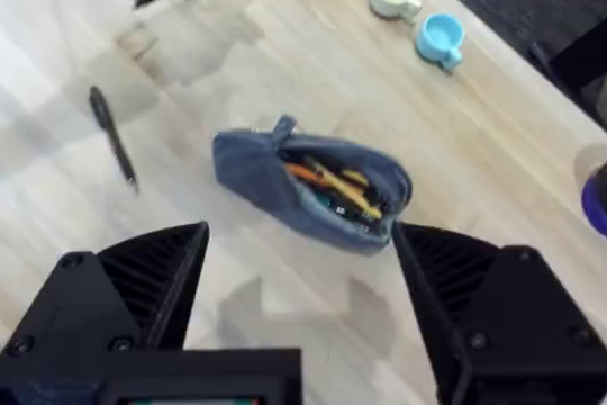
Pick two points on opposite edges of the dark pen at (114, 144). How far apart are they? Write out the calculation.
Real span ≈ 13.0 cm
Edges: (91, 87), (130, 183)
Span in pixels = √((130 - 91)² + (183 - 87)²) = 104 px
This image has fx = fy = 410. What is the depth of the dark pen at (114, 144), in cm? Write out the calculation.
Distance = focal length × real span / span in pixels = 410 × 13.0 / 104 = 51.2 cm
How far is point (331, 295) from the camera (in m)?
0.49
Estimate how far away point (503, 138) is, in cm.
56.0
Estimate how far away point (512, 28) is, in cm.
165.2
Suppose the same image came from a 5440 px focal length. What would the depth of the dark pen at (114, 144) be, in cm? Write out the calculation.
Distance = focal length × real span / span in pixels = 5440 × 13.0 / 104 = 680.0 cm
